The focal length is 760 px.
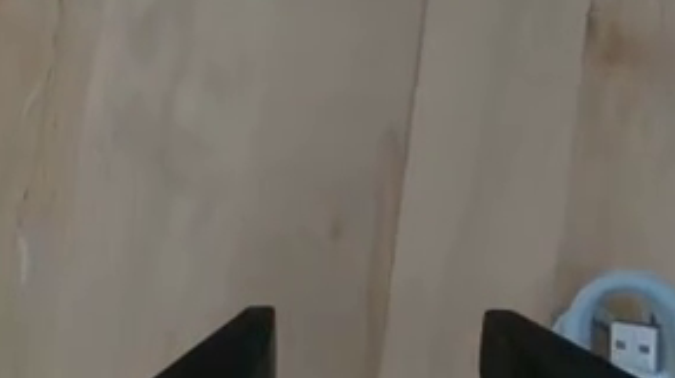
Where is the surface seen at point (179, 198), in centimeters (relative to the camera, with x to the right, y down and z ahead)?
(-4.7, 0.3, 22.4)

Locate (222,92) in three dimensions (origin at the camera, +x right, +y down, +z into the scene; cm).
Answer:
(-3.4, -2.9, 22.7)

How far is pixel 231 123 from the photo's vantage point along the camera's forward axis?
227 millimetres

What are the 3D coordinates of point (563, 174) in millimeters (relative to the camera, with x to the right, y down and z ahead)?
(68, -4, 233)

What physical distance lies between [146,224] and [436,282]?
0.287 feet

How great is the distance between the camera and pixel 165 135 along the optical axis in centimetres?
22.5

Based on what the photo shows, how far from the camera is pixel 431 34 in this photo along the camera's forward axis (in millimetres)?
233

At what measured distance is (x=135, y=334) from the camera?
22.1cm

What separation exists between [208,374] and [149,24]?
0.552 ft

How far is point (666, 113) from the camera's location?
23.6 centimetres

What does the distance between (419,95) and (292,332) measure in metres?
0.080

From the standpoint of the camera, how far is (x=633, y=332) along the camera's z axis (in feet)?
0.676

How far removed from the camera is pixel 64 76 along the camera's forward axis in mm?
224

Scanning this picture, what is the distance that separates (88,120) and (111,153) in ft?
0.039

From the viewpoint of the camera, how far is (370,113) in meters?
0.230

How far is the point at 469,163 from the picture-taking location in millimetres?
231

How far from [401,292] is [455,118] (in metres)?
0.055

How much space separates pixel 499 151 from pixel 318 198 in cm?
5.7
